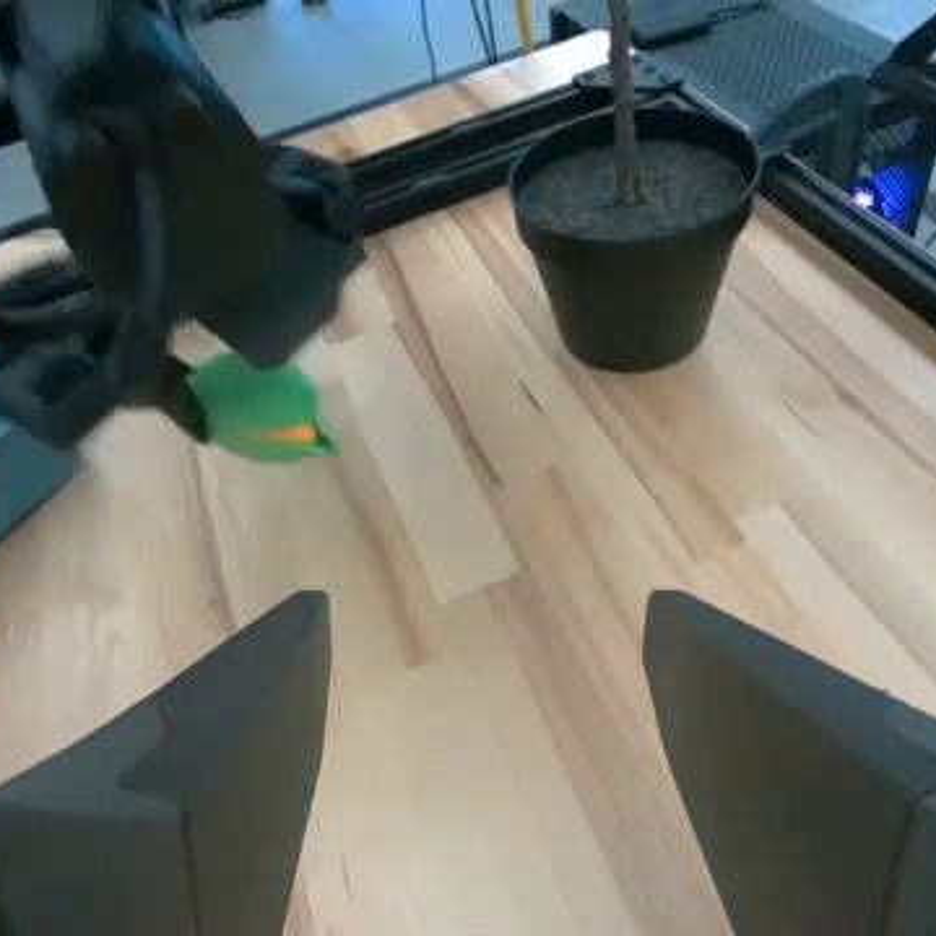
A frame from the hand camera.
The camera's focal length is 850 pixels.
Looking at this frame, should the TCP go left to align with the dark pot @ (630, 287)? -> no
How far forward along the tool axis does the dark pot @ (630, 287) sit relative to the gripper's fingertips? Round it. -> Approx. 31 cm.
